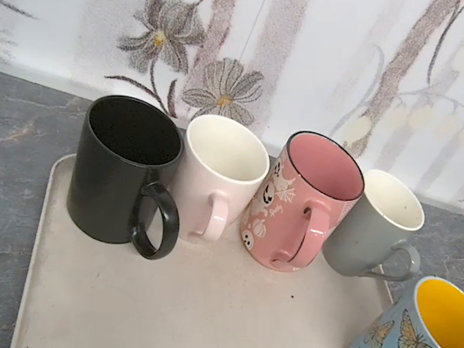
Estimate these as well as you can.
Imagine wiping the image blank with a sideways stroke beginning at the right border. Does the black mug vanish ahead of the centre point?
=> No.
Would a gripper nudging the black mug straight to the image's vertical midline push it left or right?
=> Right.
